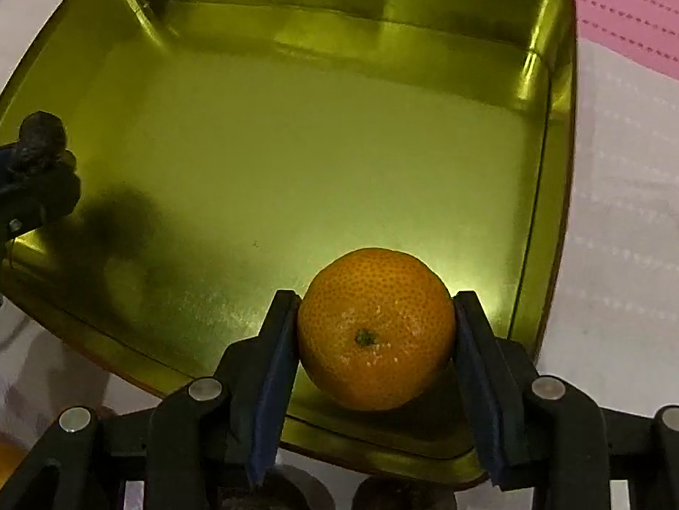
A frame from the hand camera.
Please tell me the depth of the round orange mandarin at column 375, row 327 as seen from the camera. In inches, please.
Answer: About 3.8 inches.
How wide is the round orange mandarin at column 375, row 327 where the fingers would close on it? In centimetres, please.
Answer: About 3.7 centimetres.
